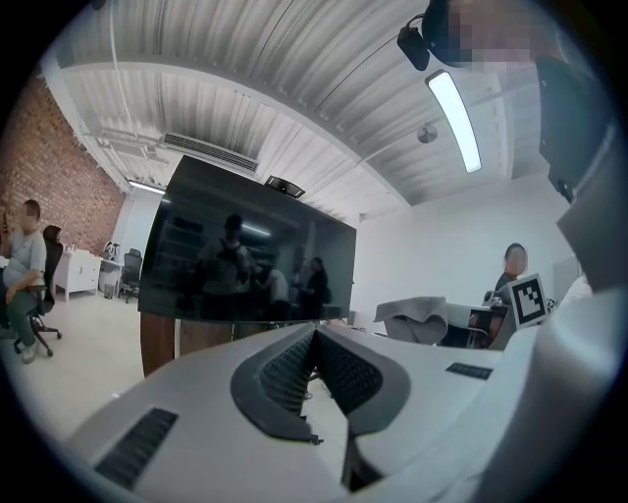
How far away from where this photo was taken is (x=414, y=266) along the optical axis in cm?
220.8

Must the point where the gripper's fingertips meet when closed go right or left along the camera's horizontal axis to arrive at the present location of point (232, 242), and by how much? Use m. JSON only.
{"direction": "left", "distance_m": 0.399}

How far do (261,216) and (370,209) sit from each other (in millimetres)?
2990

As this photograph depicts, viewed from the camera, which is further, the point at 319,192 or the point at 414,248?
the point at 319,192

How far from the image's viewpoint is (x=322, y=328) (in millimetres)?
101

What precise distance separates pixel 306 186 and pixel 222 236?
234.6 cm

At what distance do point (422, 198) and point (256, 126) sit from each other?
2.94 meters

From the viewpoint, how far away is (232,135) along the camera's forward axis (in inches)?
61.87

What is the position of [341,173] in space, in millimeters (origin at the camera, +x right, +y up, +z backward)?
(461, 1207, -2177)

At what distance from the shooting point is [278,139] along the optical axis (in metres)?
1.69

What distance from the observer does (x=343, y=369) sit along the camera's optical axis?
0.07 metres

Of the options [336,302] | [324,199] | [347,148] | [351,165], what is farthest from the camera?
[324,199]

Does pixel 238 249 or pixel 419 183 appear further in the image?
pixel 419 183

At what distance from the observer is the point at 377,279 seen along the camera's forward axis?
2697mm

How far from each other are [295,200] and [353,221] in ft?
9.52

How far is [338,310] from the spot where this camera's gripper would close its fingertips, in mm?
1028

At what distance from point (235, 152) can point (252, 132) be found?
382 mm

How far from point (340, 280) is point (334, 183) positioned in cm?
199.9

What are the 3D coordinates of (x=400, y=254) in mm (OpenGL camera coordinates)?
(1603, -106, -2464)

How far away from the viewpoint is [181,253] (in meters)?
0.51

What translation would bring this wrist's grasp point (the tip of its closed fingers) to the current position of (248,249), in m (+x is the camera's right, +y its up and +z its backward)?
(-0.331, 0.054, -0.598)

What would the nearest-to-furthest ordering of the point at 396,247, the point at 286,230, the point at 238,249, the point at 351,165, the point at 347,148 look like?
the point at 238,249, the point at 286,230, the point at 347,148, the point at 351,165, the point at 396,247

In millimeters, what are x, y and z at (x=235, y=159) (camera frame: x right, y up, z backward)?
(-1107, 1273, -1769)

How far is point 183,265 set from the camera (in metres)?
0.52

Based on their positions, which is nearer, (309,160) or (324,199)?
(309,160)

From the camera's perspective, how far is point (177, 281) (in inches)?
19.28

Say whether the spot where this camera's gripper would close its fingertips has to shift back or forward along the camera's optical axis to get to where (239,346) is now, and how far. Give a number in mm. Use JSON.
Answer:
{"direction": "back", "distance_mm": 38}
